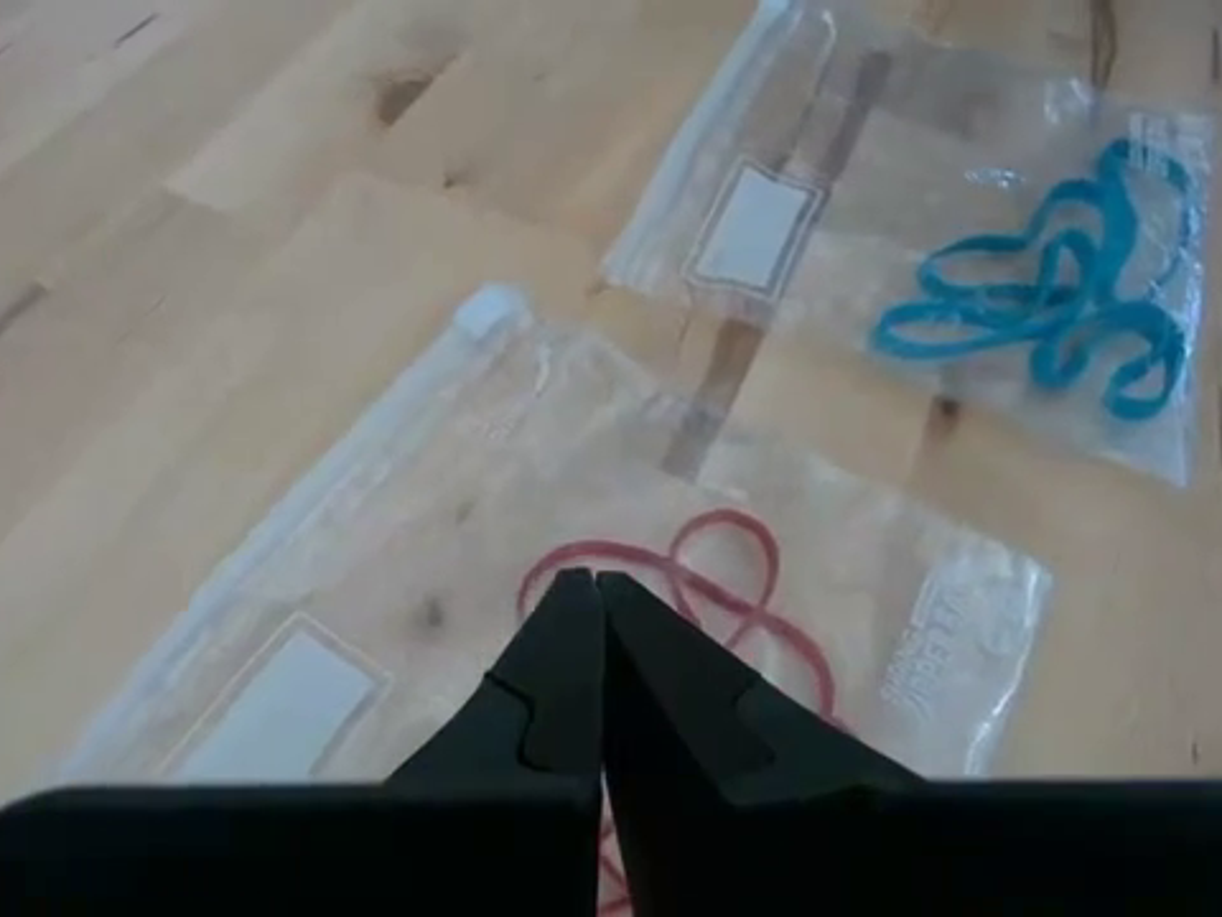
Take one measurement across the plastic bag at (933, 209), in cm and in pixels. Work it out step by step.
Real size ≈ 16.1 cm
Edges: (687, 123), (1201, 304)
Size in the image = √((1201 - 687)² + (304 - 123)²) = 545 px
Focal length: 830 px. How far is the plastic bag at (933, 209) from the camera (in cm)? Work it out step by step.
Depth = focal length · real size / size in the image = 830 · 16.1 / 545 = 24.5 cm
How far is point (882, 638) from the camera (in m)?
0.182
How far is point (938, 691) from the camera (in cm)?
17.7
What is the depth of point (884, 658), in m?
0.180
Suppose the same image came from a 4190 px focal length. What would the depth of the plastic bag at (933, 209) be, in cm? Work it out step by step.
Depth = focal length · real size / size in the image = 4190 · 16.1 / 545 = 123.8 cm
